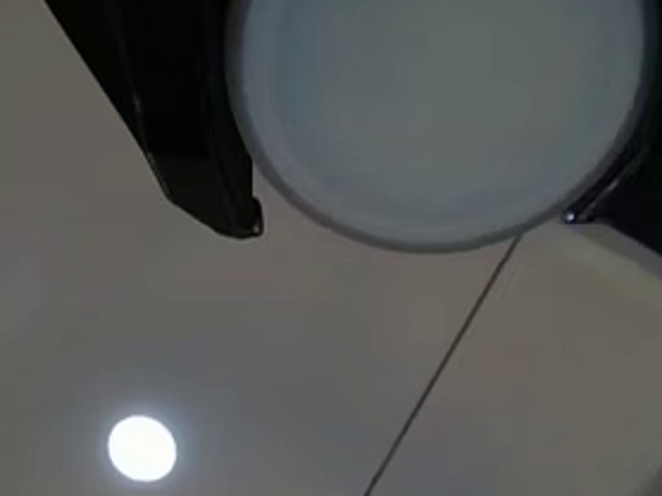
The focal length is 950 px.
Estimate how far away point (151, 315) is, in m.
0.734
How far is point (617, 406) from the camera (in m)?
0.738
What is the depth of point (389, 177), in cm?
8.3
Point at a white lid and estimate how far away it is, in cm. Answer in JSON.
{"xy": [441, 20], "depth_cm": 7.4}
